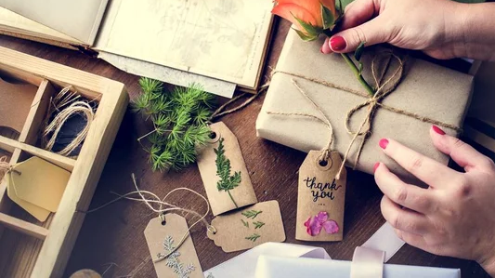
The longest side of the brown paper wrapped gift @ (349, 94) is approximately 199 mm.
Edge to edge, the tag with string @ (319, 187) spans 48 mm.
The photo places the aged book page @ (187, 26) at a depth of 816 mm.
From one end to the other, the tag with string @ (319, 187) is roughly 171 mm.
